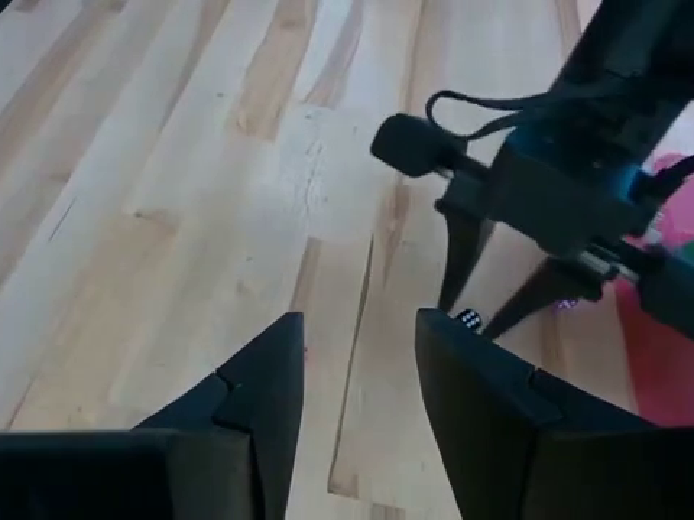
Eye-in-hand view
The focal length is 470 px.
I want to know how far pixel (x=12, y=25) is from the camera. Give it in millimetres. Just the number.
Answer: 398
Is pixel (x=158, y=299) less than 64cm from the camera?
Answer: yes
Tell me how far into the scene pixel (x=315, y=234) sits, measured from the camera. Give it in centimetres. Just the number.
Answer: 33.0
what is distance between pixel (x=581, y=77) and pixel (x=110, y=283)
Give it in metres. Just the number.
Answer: 0.282
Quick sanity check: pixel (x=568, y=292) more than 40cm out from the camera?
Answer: no
